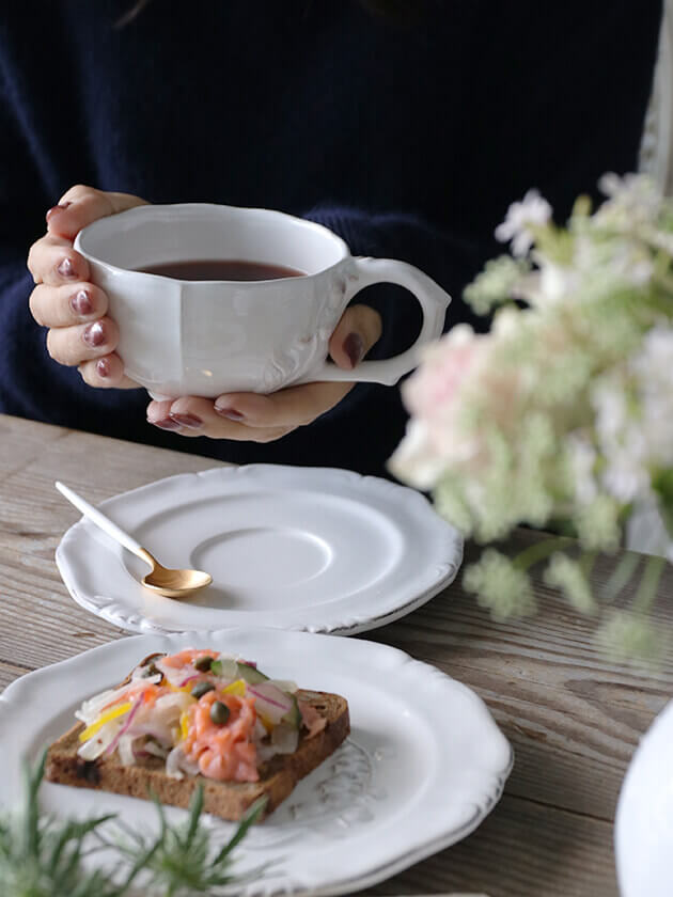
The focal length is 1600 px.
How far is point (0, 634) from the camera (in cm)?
70.2
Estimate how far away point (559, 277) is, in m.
0.462
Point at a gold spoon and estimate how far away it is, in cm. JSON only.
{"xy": [158, 571], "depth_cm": 74.2}
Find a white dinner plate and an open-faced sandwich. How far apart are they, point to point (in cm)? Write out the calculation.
White dinner plate: at (267, 551), depth ≈ 78.1 cm
Open-faced sandwich: at (200, 734), depth ≈ 59.0 cm
Gap across the image ≈ 5.7 cm
Depth gap = 78.1 - 59.0 = 19.1 cm
Distance = √(gap across the image² + depth gap²) = √(5.7² + 19.1²) = 19.9 cm
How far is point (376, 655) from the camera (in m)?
0.671
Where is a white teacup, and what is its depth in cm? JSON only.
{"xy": [238, 312], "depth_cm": 68.5}
